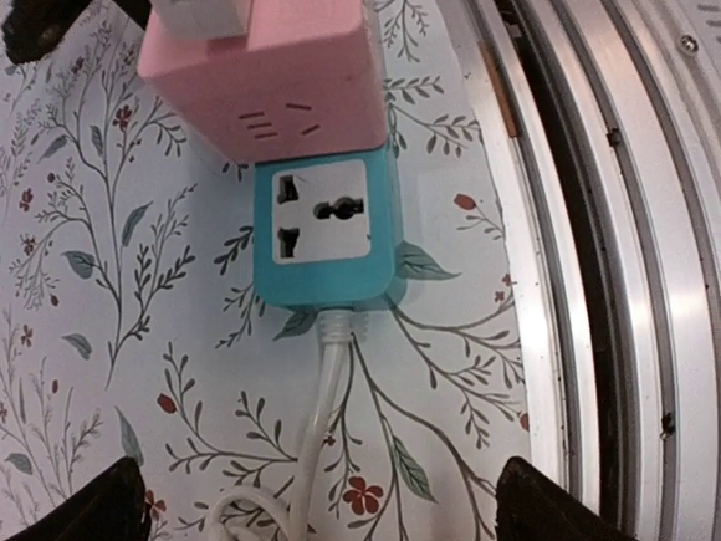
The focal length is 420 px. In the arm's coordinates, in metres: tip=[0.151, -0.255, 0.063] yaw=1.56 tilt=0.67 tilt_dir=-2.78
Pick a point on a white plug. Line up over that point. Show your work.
White plug: pixel (197, 8)
Going straight down, the gripper lands at: (365, 437)
Offset right in the picture ≈ -0.016 m
Offset up in the picture ≈ 0.104 m
Picture right, in the arm's axes = (cos(yaw), sin(yaw)) = (cos(1.56), sin(1.56)) = (0.011, 1.000)
Picture up, in the arm's axes = (-sin(yaw), cos(yaw)) = (-1.000, 0.011)
Move = offset right * picture right + offset up * picture up = -0.016 * (0.011, 1.000) + 0.104 * (-1.000, 0.011) = (-0.104, -0.015) m
Target = tip + move = (0.151, -0.255) + (-0.104, -0.015) = (0.047, -0.270) m
Length of the move = sqrt((-0.104)^2 + (-0.015)^2) = 0.105 m
Lined up before moving (within 0.02 m)? 0.105 >= 0.02, so no
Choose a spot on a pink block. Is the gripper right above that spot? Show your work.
Pink block: pixel (289, 90)
Going straight down, the gripper lands at: (365, 437)
Offset right in the picture ≈ -0.006 m
Offset up in the picture ≈ 0.099 m
Picture right, in the arm's axes = (cos(yaw), sin(yaw)) = (cos(1.56), sin(1.56)) = (0.011, 1.000)
Picture up, in the arm's axes = (-sin(yaw), cos(yaw)) = (-1.000, 0.011)
Move = offset right * picture right + offset up * picture up = -0.006 * (0.011, 1.000) + 0.099 * (-1.000, 0.011) = (-0.099, -0.005) m
Target = tip + move = (0.151, -0.255) + (-0.099, -0.005) = (0.052, -0.260) m
Length of the move = sqrt((-0.099)^2 + (-0.005)^2) = 0.099 m
Lined up (within 0.02 m)? 0.099 >= 0.02, so no
